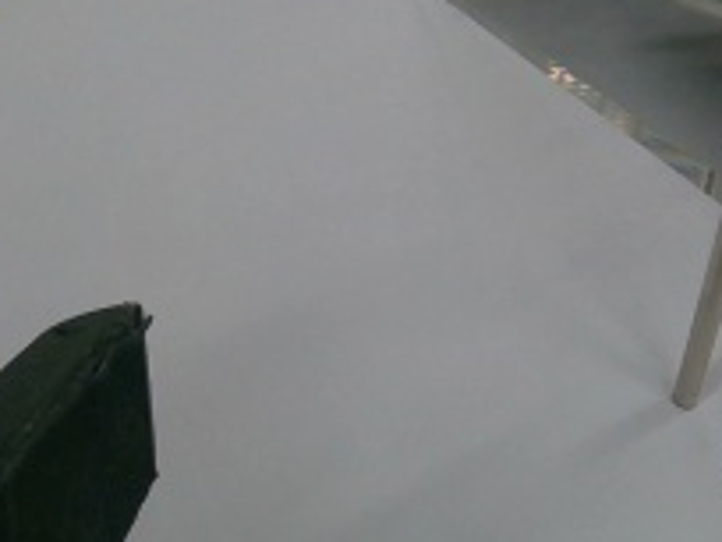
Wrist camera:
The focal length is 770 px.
For point <426, 462> versus point <19, 278>, closer to the camera is point <426, 462>.
For point <642, 324> versus point <267, 12>, closer to the camera is point <642, 324>.
For point <175, 437> versus point <493, 26>, closer to the camera is point <175, 437>.
The range from the camera to point <384, 497> is 0.173 m.
The direct distance between point <493, 26> and point <267, 12> works out to 0.099 m.
